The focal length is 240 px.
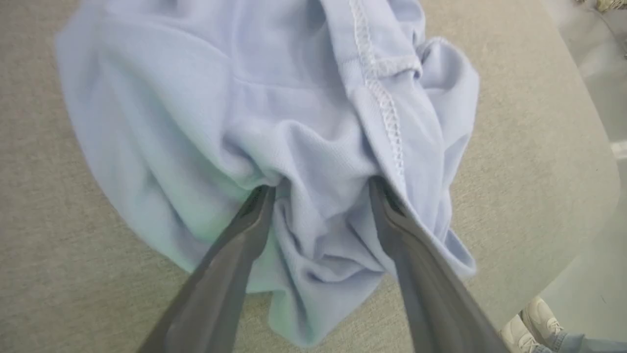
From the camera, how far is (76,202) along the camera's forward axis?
0.125 metres

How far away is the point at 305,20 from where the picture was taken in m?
0.139

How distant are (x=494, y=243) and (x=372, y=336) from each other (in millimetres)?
160

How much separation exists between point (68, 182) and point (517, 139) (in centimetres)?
41.7

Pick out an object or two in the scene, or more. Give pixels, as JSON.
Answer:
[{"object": "garment", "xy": [235, 98]}]

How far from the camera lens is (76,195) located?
125 millimetres

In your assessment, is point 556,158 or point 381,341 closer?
point 381,341

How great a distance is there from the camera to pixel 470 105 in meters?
0.144

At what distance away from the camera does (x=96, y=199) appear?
0.128m

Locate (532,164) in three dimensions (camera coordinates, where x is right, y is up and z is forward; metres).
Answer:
(0.274, 0.001, 0.288)

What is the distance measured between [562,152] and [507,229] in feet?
0.613

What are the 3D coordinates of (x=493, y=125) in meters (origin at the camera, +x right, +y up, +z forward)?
(0.206, 0.046, 0.268)

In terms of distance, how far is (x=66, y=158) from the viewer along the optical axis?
127 millimetres

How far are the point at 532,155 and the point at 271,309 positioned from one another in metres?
0.351

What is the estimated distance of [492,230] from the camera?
0.776ft

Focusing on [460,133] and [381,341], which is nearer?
[460,133]

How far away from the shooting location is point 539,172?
0.292 metres
